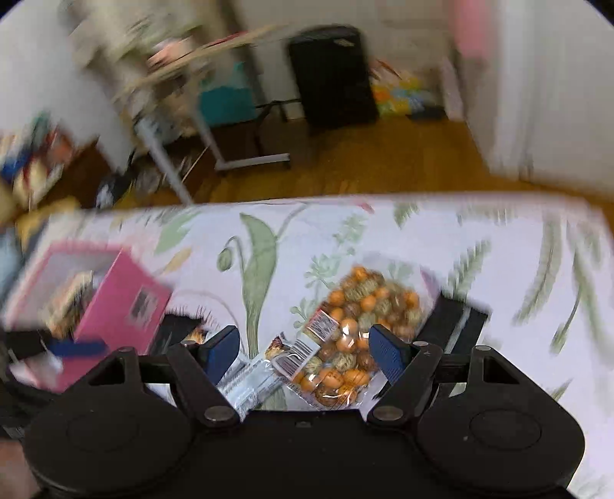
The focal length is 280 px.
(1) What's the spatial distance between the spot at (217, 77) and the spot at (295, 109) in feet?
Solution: I get 2 ft.
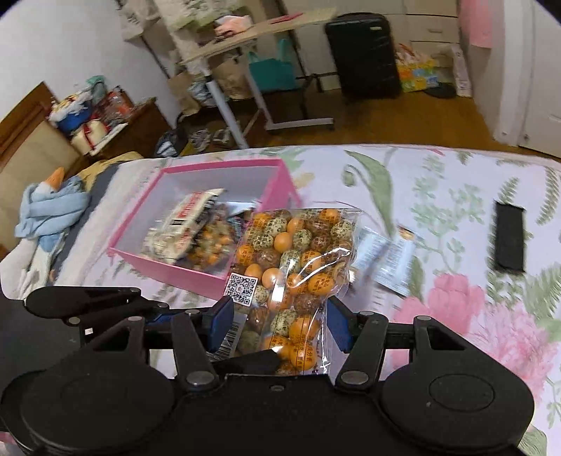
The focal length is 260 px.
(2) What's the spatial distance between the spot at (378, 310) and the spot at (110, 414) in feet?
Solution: I get 1 ft.
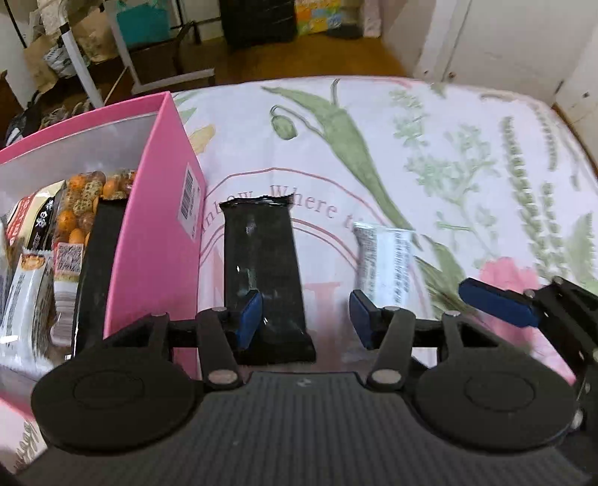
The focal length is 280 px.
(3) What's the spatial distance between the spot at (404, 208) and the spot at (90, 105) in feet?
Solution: I get 5 ft.
